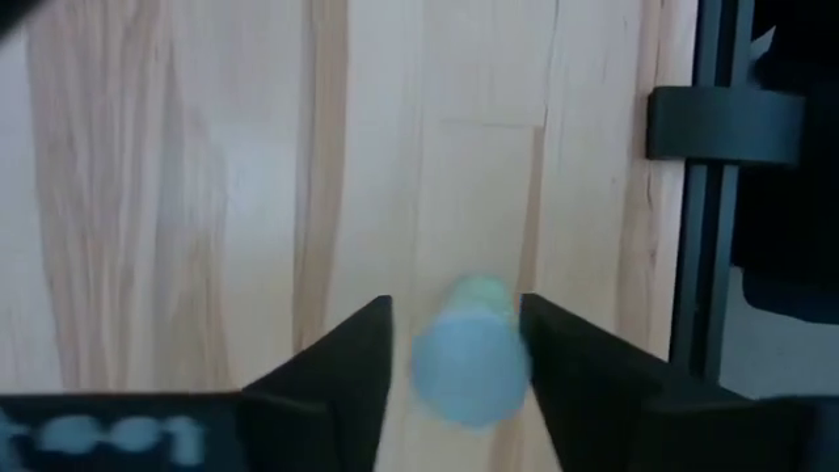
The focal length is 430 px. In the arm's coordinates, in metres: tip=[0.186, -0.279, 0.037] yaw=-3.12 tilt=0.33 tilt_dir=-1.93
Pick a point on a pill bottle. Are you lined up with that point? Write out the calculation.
Pill bottle: at (471, 363)
Where the gripper would land: (462, 315)
Error right in the picture ≈ -0.002 m
Error up in the picture ≈ -0.007 m
Picture right, in the arm's axes = (cos(yaw), sin(yaw)) = (cos(-3.12), sin(-3.12)) = (-1.000, -0.022)
Picture up, in the arm's axes = (-sin(yaw), cos(yaw)) = (0.022, -1.000)
Move = error right · picture right + error up · picture up = -0.002 · (-1.000, -0.022) + (-0.007) · (0.022, -1.000) = (0.002, 0.007) m
Target = tip + move = (0.186, -0.279) + (0.002, 0.007) = (0.188, -0.272) m
Distance to move = √(0.002² + 0.007²) = 0.007 m
Lined up (within 0.02 m)? 0.007 < 0.02, so yes
